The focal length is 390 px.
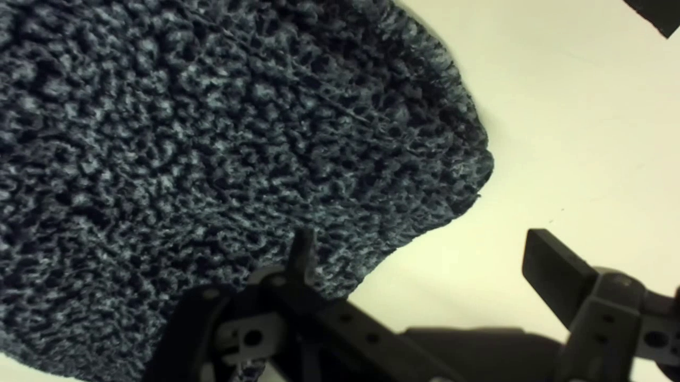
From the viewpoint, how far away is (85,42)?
0.219 metres

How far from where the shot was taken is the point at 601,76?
25.7 centimetres

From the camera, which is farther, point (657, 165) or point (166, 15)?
point (657, 165)

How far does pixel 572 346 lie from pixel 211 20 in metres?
0.218

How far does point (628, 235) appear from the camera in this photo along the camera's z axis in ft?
1.030

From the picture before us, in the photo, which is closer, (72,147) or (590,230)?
(72,147)

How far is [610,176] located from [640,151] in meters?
0.025

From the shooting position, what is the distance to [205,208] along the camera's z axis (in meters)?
0.264

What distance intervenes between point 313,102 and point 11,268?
221 mm

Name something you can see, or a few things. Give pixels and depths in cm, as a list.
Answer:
- fleece (202, 148): 24.5 cm

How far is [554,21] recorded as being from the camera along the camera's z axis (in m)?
0.242

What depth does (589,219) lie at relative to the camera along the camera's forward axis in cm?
30.8

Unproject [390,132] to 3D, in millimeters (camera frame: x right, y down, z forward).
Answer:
(28, -35, 229)

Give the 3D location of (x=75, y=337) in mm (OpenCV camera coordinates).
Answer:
(-202, 111, 296)

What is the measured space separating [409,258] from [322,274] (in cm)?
8.6

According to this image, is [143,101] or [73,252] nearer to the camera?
[143,101]

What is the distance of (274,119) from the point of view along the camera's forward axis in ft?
0.770

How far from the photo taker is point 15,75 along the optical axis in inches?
8.41
